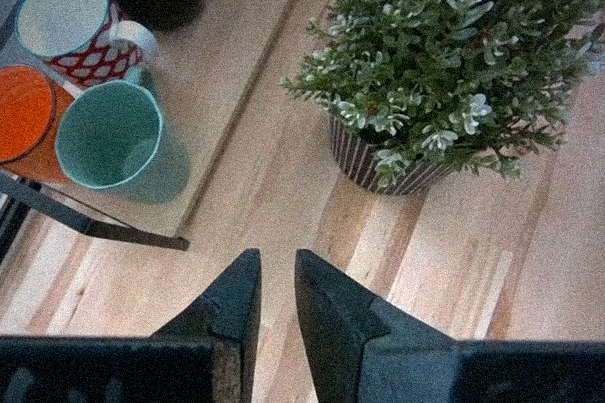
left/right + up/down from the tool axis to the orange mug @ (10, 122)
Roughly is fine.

Left: 21 cm, then up: 1 cm.

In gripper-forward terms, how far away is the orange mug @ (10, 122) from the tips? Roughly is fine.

22 cm.

